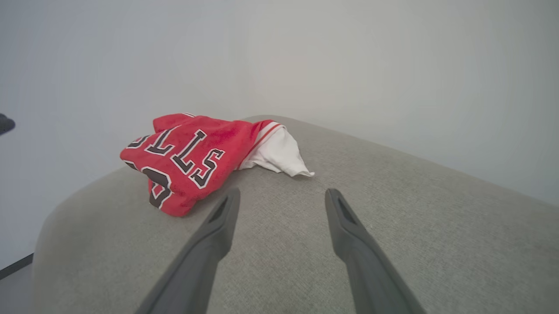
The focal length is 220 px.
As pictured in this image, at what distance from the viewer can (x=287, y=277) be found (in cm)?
18.3

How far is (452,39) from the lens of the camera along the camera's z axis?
14.03 inches

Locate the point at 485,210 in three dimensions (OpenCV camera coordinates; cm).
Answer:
(20.3, 3.7, 20.5)

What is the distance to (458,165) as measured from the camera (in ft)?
1.433

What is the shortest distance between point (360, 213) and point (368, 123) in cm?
38.6

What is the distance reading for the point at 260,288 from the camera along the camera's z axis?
0.180 meters

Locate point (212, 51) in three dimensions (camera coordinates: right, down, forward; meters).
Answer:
(-0.252, -0.456, 0.807)

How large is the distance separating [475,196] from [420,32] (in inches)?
12.93

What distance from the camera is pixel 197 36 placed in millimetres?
744

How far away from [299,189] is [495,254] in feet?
0.620

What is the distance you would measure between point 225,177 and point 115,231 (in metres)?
0.168

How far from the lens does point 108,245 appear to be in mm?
265

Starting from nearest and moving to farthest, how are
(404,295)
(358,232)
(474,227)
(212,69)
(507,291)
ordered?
(404,295) < (358,232) < (507,291) < (474,227) < (212,69)

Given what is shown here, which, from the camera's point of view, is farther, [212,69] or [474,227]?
[212,69]

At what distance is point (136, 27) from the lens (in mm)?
588

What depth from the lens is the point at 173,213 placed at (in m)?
0.262

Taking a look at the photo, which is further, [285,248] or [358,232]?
[285,248]

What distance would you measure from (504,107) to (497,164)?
10.5 cm

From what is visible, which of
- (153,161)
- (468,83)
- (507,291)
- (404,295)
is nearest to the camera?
(404,295)

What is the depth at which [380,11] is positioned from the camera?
0.417 m

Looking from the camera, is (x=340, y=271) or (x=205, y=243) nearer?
(x=205, y=243)

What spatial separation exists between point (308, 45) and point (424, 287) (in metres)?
0.590

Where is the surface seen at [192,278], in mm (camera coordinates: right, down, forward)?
(-27, 32, 65)
